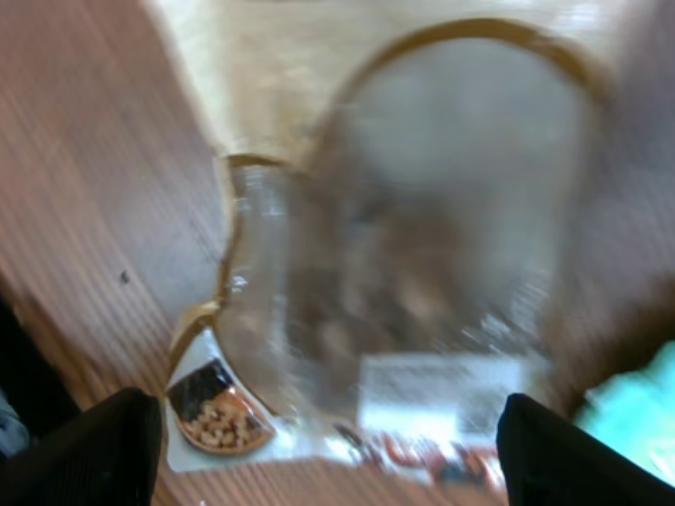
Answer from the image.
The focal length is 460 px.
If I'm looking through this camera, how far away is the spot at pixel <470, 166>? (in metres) 0.150 m
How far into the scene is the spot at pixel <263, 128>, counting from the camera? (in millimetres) 165 mm
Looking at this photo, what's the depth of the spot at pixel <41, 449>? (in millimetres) 66 mm
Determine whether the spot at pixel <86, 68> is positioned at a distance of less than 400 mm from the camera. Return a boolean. True
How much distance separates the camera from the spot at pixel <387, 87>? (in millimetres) 150 mm
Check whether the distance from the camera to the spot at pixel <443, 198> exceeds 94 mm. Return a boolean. True
